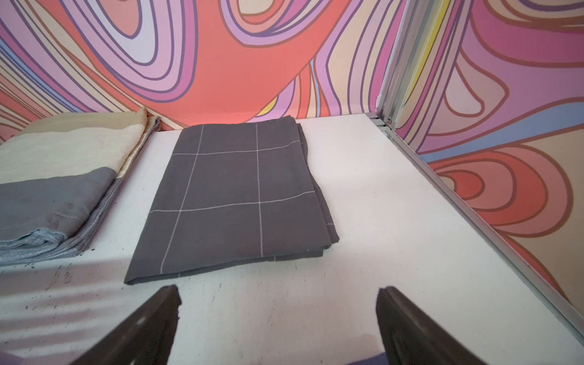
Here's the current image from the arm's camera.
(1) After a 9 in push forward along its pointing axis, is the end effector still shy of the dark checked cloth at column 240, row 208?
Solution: No
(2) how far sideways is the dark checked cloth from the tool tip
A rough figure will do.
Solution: 2 in left
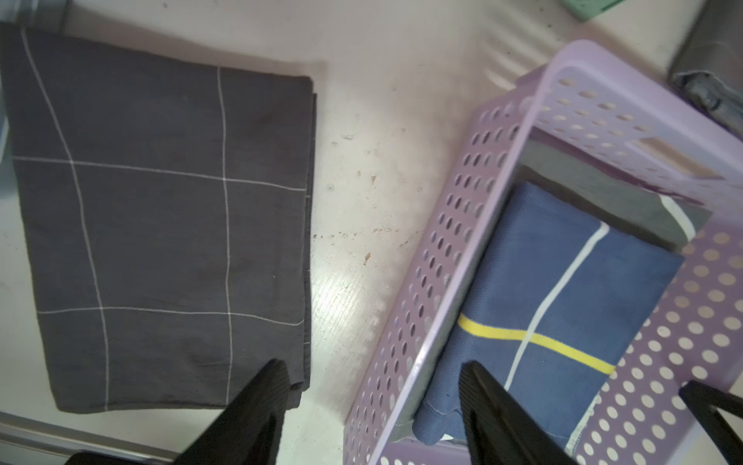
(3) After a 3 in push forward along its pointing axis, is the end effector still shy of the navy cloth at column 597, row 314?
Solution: Yes
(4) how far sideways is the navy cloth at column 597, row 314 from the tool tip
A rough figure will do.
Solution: 7 in right
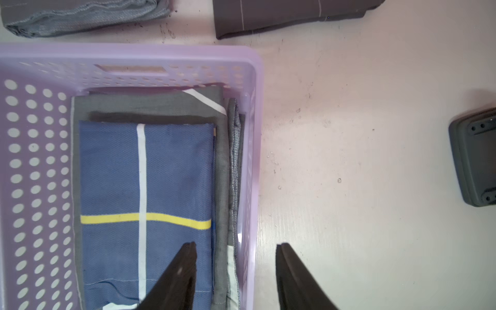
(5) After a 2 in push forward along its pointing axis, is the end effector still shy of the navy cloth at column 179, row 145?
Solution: Yes
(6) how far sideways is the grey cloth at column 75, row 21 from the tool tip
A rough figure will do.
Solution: 8 in left
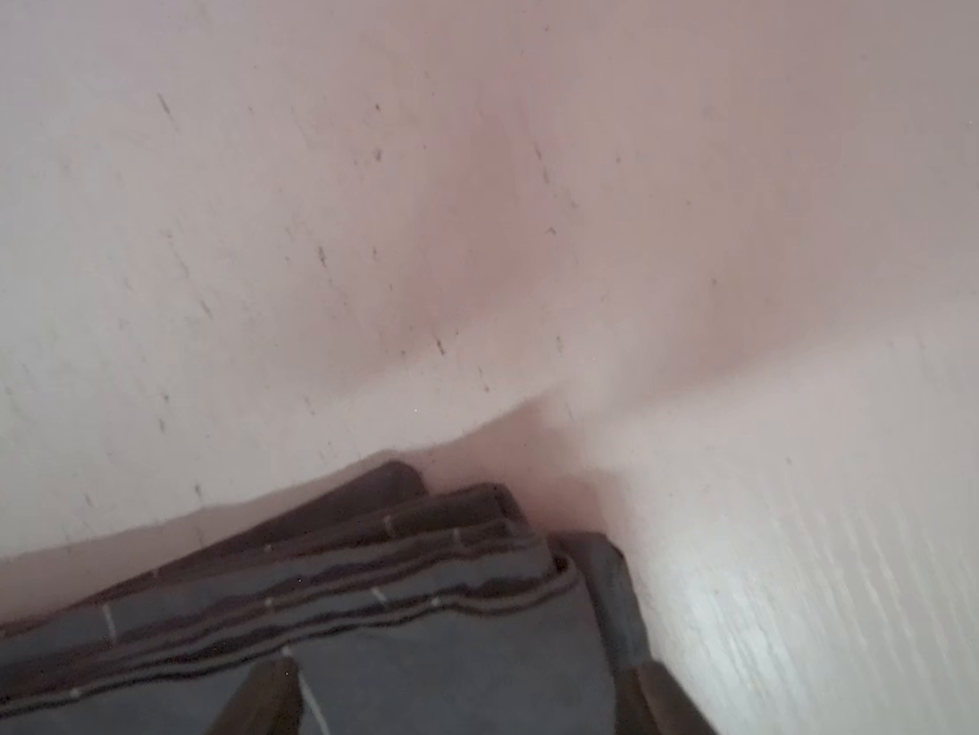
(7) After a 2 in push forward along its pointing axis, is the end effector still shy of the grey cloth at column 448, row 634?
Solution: No
